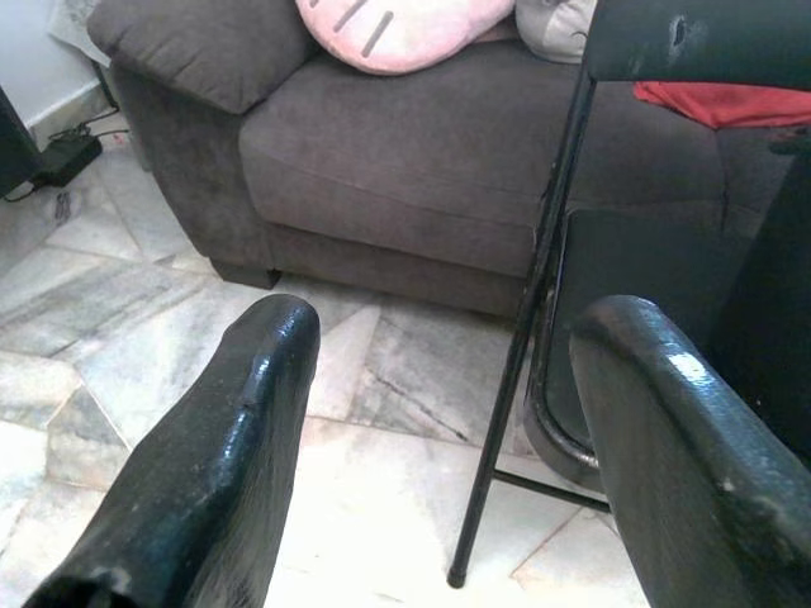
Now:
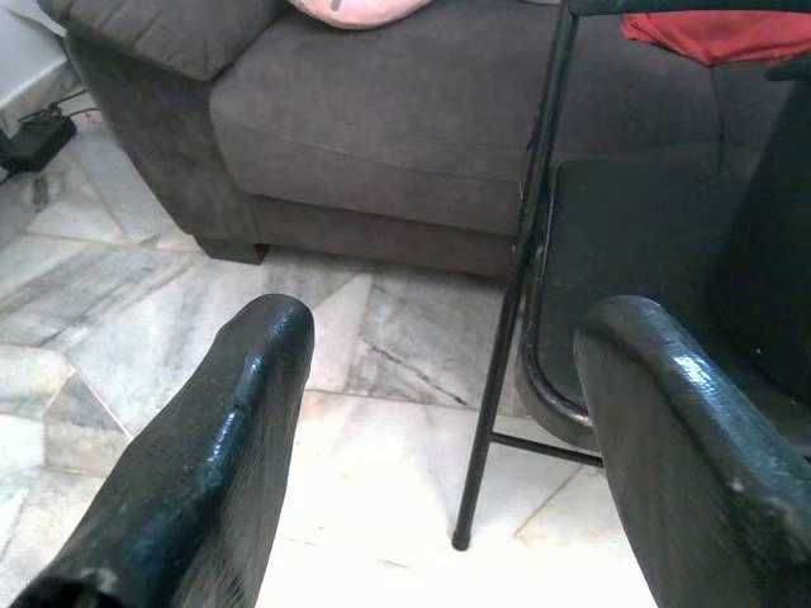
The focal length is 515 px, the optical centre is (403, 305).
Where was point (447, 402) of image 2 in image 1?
[449, 436]
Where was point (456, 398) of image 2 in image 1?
[458, 433]
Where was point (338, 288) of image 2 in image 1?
[347, 317]
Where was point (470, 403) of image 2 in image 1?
[471, 439]
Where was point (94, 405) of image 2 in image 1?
[99, 419]
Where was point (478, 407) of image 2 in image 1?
[480, 443]
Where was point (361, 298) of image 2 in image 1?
[369, 329]
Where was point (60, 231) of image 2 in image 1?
[79, 245]
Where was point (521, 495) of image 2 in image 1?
[519, 536]
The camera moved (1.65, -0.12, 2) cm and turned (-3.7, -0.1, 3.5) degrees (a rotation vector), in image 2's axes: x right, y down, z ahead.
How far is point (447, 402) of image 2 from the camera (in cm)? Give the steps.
In image 1: (449, 436)
Lens distortion: small
With the camera's turn undone = (449, 436) rotated by (3.7, 0.1, -3.5) degrees = (456, 398)
Shift in x = 456 - 447 = 9 px, too small to triangulate
Depth ≈ 83.5 cm
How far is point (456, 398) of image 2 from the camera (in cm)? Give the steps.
In image 1: (458, 433)
Lens distortion: small
With the camera's turn undone = (458, 433) rotated by (3.7, 0.1, -3.5) degrees = (465, 395)
Shift in x = 465 - 456 = 9 px, too small to triangulate
Depth ≈ 84.0 cm
